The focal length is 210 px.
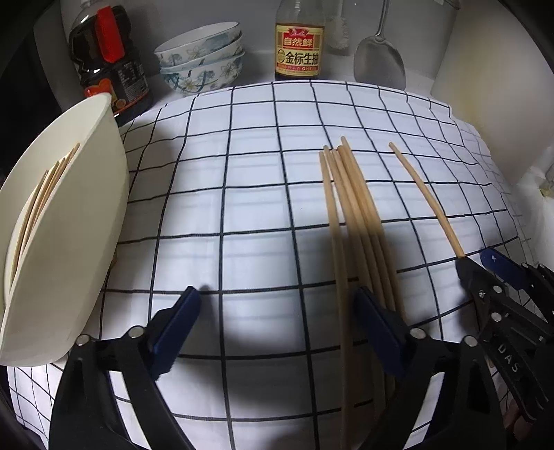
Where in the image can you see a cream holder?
(80, 242)

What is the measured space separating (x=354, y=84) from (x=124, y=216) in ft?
0.960

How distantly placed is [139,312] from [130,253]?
0.149 feet

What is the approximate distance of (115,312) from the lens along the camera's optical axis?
107 mm

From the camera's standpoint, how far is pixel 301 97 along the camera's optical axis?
0.206 meters

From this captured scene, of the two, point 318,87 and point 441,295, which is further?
point 318,87

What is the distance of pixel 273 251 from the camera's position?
0.133 metres

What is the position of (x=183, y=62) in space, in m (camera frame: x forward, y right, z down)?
(0.168, -0.107, -0.193)

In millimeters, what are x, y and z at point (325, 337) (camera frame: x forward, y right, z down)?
(106, 27, 59)

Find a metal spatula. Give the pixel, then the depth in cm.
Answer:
[379, 62], 20.3 cm

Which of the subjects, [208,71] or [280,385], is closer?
[280,385]

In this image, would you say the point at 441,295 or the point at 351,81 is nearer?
the point at 441,295

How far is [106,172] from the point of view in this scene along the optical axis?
10.1 cm

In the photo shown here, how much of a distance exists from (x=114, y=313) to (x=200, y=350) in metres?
0.069

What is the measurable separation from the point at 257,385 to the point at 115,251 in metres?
0.138

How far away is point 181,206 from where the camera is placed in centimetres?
14.8

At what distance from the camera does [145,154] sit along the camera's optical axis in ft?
0.590

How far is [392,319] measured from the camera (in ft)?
0.248

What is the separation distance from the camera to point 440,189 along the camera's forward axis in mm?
161
